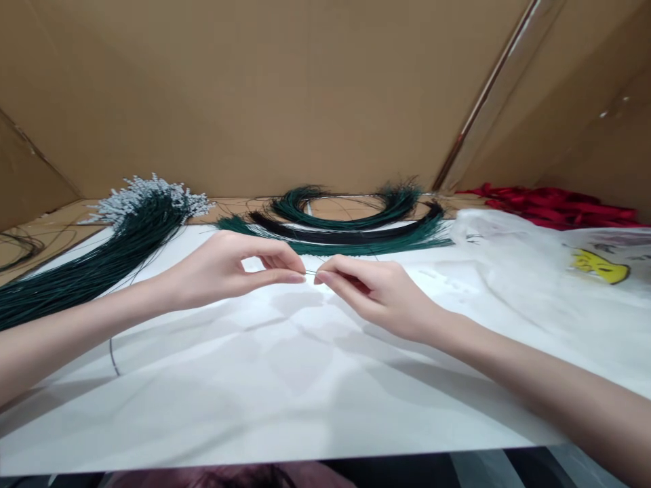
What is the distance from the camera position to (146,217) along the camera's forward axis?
37.1cm

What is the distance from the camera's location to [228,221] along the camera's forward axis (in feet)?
1.42

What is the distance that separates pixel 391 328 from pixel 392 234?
0.29 m

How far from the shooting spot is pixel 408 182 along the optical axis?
563 millimetres

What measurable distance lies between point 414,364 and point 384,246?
0.23 metres

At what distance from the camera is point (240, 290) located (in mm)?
154

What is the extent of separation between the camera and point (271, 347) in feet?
0.69

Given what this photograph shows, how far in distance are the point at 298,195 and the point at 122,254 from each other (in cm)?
36.8

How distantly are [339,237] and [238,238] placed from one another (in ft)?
0.88

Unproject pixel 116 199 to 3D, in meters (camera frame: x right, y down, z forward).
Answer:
(-0.432, -0.122, 0.399)

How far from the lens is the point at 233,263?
150 mm

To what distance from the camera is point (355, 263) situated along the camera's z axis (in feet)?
0.59

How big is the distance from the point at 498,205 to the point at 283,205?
0.52 m

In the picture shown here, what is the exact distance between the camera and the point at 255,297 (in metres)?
0.27

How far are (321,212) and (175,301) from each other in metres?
0.41

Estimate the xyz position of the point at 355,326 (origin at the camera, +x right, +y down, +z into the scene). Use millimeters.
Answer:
(32, 125, 243)

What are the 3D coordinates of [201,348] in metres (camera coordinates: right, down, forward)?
(-0.128, 0.143, 0.203)

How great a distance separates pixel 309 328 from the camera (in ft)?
0.77
